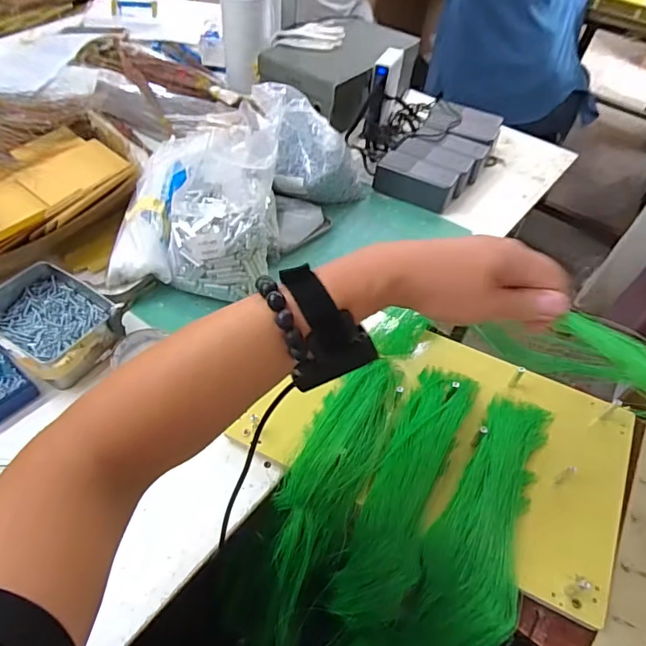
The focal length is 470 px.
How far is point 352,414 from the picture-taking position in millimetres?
470

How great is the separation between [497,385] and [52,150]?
729 mm

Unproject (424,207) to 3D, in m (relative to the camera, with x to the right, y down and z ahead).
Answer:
(0.163, -0.182, 0.801)

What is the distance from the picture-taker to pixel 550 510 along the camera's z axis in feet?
1.499

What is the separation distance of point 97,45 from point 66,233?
61.8 centimetres

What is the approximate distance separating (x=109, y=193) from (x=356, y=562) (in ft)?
1.944

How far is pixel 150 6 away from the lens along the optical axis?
1.212 meters

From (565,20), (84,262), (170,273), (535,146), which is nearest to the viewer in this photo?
(170,273)

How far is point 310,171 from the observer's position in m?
0.703

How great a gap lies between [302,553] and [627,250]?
1.305 m

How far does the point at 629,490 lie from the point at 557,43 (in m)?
1.267

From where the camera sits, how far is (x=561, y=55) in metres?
1.351

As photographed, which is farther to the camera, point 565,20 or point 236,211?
point 565,20

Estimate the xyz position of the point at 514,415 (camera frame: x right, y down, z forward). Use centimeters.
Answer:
(20.5, 10.3, 50.9)

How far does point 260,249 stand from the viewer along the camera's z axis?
0.606 metres

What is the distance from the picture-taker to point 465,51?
1461 mm

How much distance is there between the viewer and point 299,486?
0.456 meters

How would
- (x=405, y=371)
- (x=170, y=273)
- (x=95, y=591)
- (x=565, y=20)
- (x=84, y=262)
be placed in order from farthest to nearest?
(x=565, y=20), (x=84, y=262), (x=170, y=273), (x=405, y=371), (x=95, y=591)

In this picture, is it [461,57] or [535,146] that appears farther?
[461,57]

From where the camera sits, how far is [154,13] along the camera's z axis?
3.960 feet

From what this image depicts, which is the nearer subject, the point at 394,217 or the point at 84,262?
the point at 84,262

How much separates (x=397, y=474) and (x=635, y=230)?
1.253 metres

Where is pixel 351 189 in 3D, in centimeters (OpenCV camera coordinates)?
(4.2, -20.9, 78.3)
